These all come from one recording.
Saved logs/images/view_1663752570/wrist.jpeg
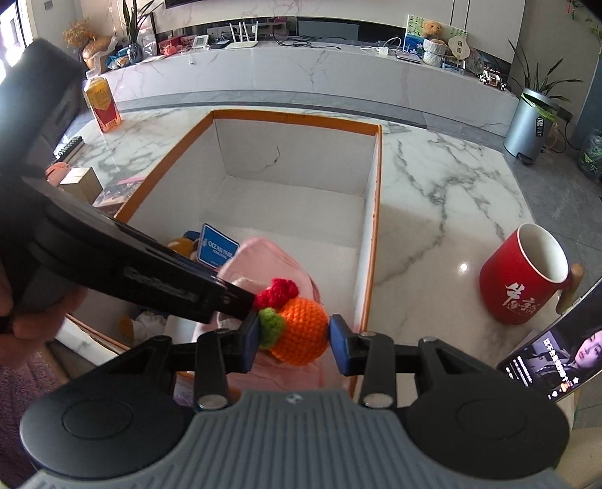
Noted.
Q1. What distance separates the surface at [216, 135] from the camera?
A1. 34.1 cm

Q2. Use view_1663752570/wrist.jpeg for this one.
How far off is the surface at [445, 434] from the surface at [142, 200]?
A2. 28.6 cm

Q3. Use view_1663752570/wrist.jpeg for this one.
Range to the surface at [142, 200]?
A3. 24.2 cm

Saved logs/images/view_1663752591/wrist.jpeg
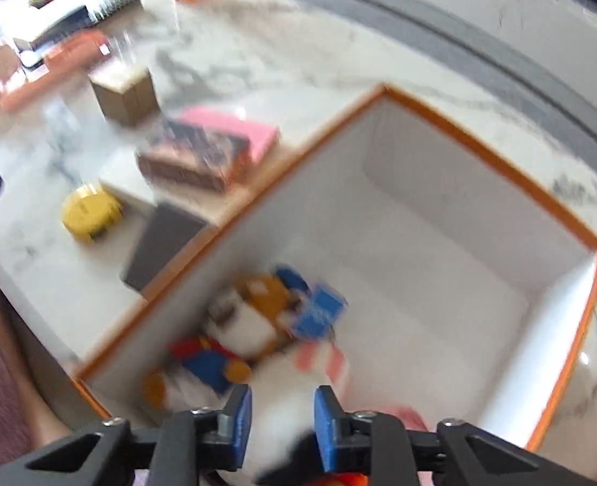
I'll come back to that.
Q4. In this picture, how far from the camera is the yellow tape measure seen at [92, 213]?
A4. 34.7 cm

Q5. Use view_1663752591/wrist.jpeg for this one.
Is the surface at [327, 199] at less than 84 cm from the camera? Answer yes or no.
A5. Yes

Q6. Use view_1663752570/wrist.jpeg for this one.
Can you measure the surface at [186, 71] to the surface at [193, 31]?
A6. 40.6 cm

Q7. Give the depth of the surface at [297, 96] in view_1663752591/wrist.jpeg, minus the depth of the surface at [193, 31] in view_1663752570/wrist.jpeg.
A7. -108.7 cm

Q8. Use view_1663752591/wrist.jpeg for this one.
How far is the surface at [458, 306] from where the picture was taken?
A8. 33.2 cm

